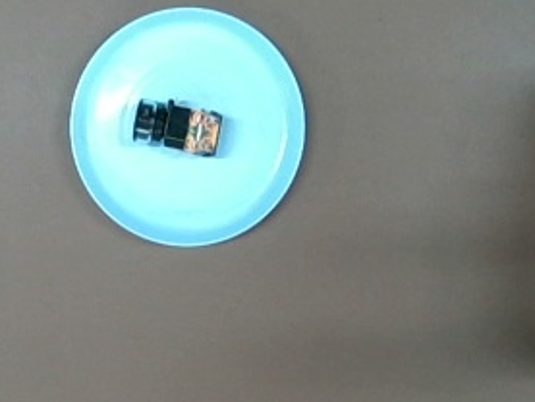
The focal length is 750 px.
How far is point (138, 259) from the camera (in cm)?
63.0
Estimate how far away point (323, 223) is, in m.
0.621
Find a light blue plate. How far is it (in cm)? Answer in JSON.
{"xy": [207, 58], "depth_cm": 59.4}
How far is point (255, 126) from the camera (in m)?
0.604
